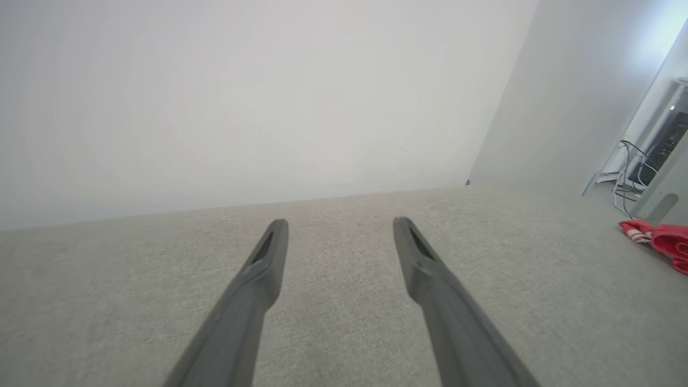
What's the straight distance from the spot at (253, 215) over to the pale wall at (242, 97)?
Looks like 19.1 cm.

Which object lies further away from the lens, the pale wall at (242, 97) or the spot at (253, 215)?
Looks like the pale wall at (242, 97).

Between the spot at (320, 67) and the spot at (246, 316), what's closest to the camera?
I'd say the spot at (246, 316).

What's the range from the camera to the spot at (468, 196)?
39.8 cm from the camera.

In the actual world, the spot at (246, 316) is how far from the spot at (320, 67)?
It comes to 41.3 cm.

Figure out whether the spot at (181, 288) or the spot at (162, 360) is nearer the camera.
The spot at (162, 360) sits closer.

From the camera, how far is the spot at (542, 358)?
Depth: 17.8 cm.

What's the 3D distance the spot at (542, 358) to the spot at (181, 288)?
Roughly 26.9 cm.

